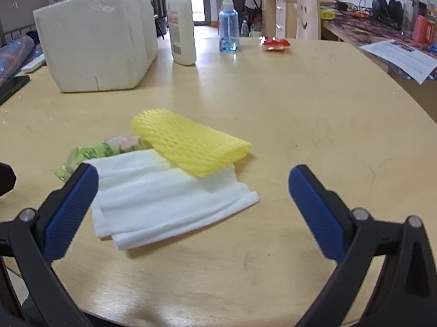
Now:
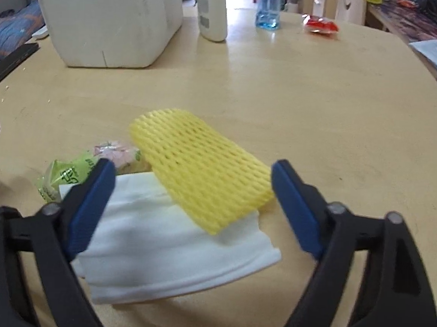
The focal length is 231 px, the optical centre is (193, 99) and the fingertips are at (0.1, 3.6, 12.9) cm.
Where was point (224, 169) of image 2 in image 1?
[205, 138]
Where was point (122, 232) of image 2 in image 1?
[134, 188]
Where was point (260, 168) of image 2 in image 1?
[231, 137]
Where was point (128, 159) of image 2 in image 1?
[133, 143]
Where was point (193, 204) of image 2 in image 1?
[186, 158]
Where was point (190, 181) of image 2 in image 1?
[182, 146]
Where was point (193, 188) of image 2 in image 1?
[185, 149]
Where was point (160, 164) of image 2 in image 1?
[158, 139]
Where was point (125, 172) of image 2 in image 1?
[132, 150]
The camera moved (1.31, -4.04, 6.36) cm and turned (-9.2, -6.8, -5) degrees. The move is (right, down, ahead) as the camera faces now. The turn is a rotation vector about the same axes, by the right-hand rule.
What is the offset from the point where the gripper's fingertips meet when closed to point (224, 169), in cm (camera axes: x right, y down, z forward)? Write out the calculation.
Same point in image 1: (205, 138)
Lens distortion: small
Without the rotation = (205, 138) rotated by (9.2, 6.8, 5) degrees = (231, 103)
Shift in y = 103 − 169 = -66 px
Pixels from centre = 103 − 99 = 4 px
Depth = (focal length × move down − pixels from centre × move ahead) ÷ shift = (231 × (-4.04) − 4 × 6.36) ÷ (-66) = (-933.24 − 25.44) ÷ (-66) = -958.68 ÷ (-66) = 14.5 cm
Right of the camera ≈ 2.0 cm
Down from the camera ≈ 4.6 cm
From the fingertips = (right, down, depth) − fingertips = (2.0, 4.6, 14.5) − (0.1, 3.6, 12.9) = (1.9, 1.0, 1.6) cm
If I closed now, would that point be between the fingertips? maybe
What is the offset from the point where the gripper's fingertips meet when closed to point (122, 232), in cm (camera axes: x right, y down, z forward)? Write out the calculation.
Same point in image 1: (134, 188)
Lens distortion: too large to triangulate
Depth by eye ≈ 11.4 cm
Right of the camera ≈ -4.2 cm
Down from the camera ≈ 7.8 cm
From the fingertips = (right, down, depth) − fingertips = (-4.2, 7.8, 11.4) − (0.1, 3.6, 12.9) = (-4.3, 4.2, -1.5) cm
If I closed now, would that point be between the fingertips? no
